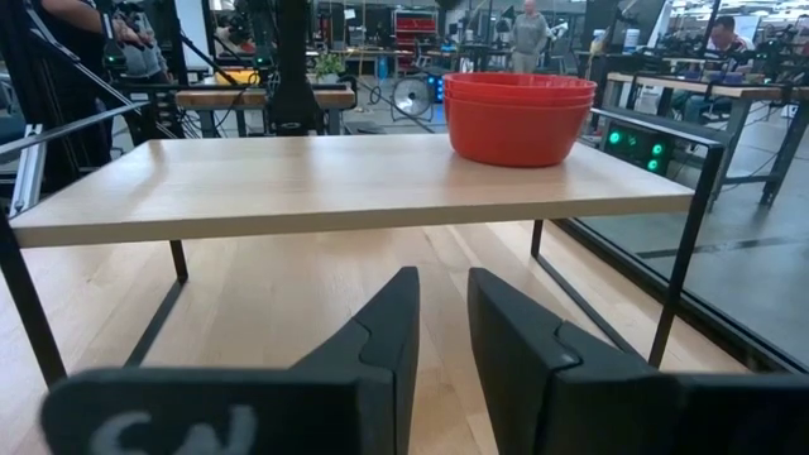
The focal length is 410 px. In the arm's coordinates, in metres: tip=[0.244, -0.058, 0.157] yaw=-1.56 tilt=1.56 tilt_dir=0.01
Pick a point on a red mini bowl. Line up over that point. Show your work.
Red mini bowl: pixel (515, 137)
Spot straight below the gripper: below the image
Offset right in the image ≈ 0.070 m
Offset up in the image ≈ 0.215 m
Image right, in the arm's axes = (cos(yaw), sin(yaw)) = (cos(-1.56), sin(-1.56)) = (0.011, -1.000)
Image up, in the arm's axes = (-sin(yaw), cos(yaw)) = (1.000, 0.011)
Move = offset right × image right + offset up × image up = 0.070 × (0.011, -1.000) + 0.215 × (1.000, 0.011) = (0.216, -0.068) m
Target = tip + move = (0.244, -0.058) + (0.216, -0.068) = (0.460, -0.126) m
Length of the move = √(0.216² + (-0.068)²) = 0.226 m
Lined up before the move (within 0.02 m)? 0.226 ≥ 0.02, so no
